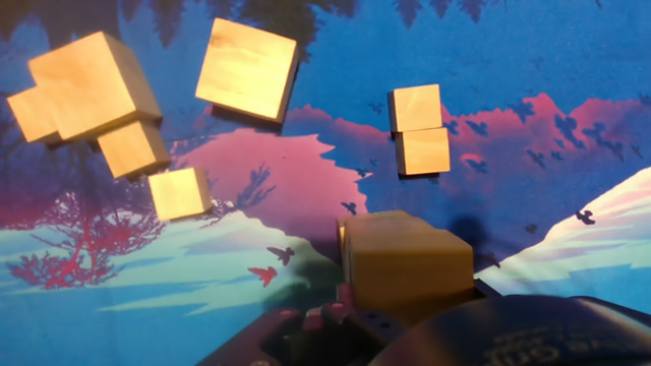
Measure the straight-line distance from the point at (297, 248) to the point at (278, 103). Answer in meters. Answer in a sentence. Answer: That's roughly 0.112 metres.
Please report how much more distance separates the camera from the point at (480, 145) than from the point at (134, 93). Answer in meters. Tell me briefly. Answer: About 0.055 metres.
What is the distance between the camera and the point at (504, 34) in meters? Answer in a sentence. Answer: It's about 0.334 metres away.
